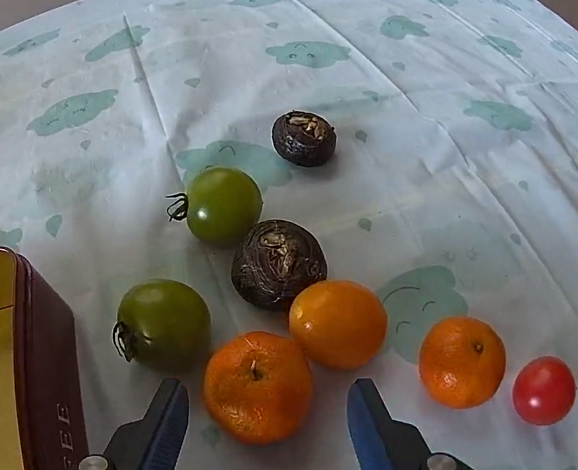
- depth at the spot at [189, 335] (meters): 0.141
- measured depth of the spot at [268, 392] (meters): 0.124
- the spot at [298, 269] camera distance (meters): 0.162
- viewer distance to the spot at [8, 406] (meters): 0.137
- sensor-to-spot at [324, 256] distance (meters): 0.177
